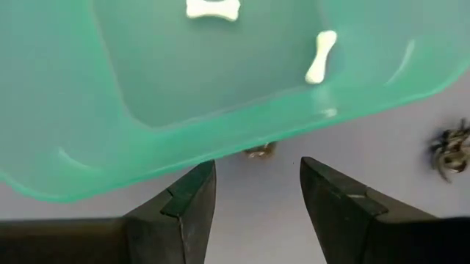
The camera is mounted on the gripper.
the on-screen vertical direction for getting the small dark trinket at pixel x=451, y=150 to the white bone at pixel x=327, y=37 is up
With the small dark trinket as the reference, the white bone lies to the left in the picture.
